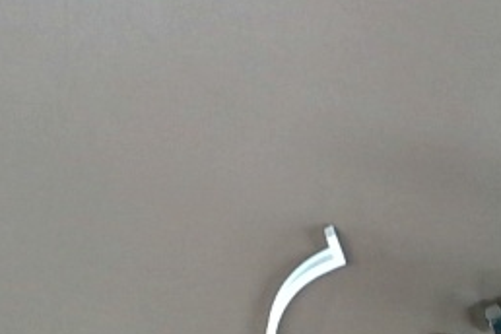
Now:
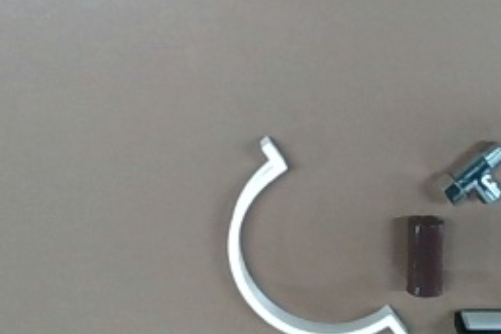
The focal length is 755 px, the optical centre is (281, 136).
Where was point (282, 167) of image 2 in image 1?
[341, 261]
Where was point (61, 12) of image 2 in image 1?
[162, 58]
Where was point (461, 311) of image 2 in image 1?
out of view
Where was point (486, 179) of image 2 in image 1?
out of view
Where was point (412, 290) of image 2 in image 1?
out of view
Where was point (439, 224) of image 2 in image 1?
out of view
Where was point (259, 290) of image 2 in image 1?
out of view
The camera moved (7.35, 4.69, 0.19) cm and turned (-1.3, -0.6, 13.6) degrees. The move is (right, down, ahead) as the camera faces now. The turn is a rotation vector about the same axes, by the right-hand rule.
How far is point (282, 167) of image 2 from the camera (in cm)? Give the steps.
In image 1: (341, 261)
Lens distortion: small
Without the rotation = (341, 261) rotated by (1.3, 0.6, -13.6) degrees = (374, 225)
Shift in x = 374 - 282 = 92 px
Pixels from centre = 374 - 281 = 93 px
Depth = (focal length × move right - pixels from centre × move ahead) / shift = (755 × 7.35 - 93 × 0.19) / 92 = (5549.25 - 17.67) / 92 = 5531.58 / 92 = 60.1 cm
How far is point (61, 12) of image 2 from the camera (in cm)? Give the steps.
In image 1: (162, 58)
Lens distortion: small
Without the rotation = (162, 58) rotated by (1.3, 0.6, -13.6) degrees = (153, 70)
Shift in x = 153 - 61 = 92 px
Pixels from centre = 153 - 281 = -128 px
Depth = (focal length × move right - pixels from centre × move ahead) / shift = (755 × 7.35 - (-128) × 0.19) / 92 = (5549.25 - (-24.32)) / 92 = 5573.57 / 92 = 60.6 cm
